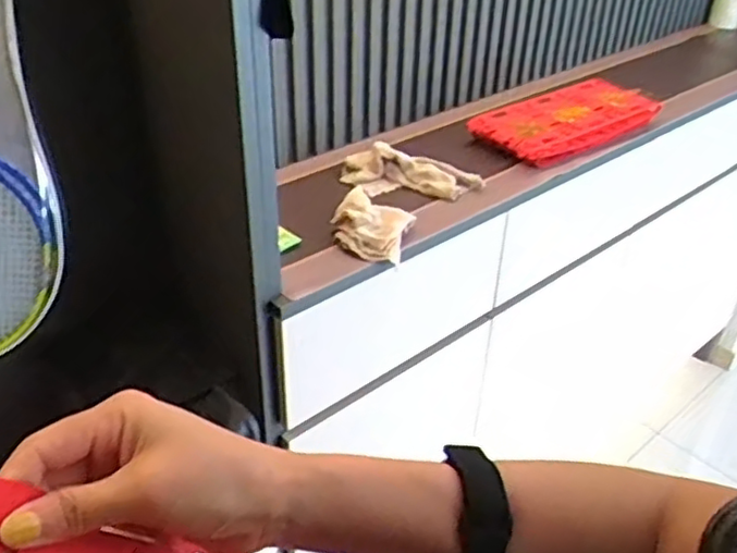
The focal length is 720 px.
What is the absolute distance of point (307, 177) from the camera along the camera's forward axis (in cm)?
104.7

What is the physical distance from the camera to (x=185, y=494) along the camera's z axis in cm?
30.3

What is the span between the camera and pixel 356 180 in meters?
1.032

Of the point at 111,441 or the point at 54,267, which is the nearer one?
the point at 111,441

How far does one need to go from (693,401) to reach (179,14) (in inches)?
76.11

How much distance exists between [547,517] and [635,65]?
4.466 feet

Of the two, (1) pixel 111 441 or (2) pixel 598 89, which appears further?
(2) pixel 598 89

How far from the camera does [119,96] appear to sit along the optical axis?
83.5 cm

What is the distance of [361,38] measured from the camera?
3.489 feet

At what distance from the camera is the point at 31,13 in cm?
86.2

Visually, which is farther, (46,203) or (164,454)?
(46,203)

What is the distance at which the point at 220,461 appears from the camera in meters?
0.316

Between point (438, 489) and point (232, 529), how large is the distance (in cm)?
10.4

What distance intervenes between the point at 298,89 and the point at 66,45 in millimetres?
306

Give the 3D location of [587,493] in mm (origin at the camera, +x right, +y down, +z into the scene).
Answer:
(118, 117, 387)

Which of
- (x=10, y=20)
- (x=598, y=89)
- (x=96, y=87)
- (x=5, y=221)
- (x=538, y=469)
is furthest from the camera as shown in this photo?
(x=598, y=89)

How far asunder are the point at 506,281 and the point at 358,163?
0.299 m

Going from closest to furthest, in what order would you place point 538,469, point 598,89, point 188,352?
1. point 538,469
2. point 188,352
3. point 598,89

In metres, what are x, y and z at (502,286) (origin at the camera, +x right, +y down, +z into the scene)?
(0.208, 0.016, 1.119)

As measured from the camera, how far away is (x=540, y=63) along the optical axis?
5.208ft

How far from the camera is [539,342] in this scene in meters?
1.865

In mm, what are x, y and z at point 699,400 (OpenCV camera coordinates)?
(982, 367, 2139)

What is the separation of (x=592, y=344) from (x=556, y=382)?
0.548 ft
